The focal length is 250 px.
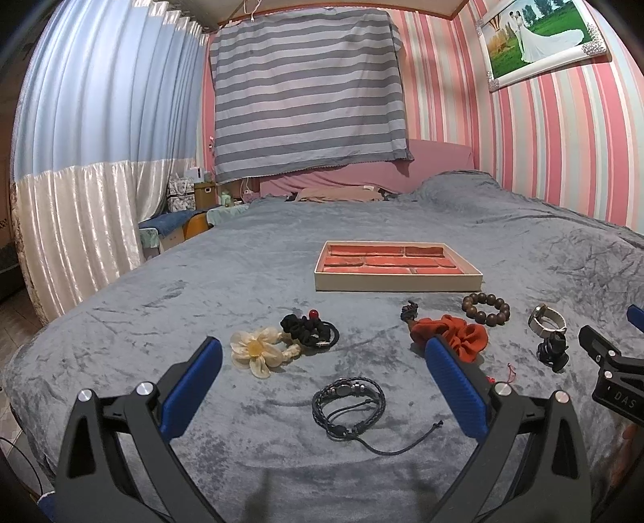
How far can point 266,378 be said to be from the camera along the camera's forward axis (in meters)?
0.25

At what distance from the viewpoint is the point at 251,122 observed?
1.89m

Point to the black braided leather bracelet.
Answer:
(348,402)

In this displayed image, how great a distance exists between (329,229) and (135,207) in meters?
1.40

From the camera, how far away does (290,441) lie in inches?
6.79

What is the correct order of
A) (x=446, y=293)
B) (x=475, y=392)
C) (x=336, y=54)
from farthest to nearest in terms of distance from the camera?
(x=336, y=54), (x=446, y=293), (x=475, y=392)

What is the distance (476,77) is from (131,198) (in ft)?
9.91

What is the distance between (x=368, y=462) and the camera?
0.15m

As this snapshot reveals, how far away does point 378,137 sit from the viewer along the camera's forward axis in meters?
1.89

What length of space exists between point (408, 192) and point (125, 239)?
2245mm

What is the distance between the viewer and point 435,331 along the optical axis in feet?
0.82

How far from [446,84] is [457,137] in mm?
579

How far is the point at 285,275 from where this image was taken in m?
0.53

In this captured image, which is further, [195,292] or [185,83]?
[185,83]

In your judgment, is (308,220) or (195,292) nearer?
(195,292)

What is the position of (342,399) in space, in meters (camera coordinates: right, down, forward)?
(0.019, 0.135, 0.220)

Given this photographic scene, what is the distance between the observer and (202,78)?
1.83m

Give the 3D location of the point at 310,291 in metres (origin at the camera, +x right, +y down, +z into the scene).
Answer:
(-0.024, 0.051, 0.455)
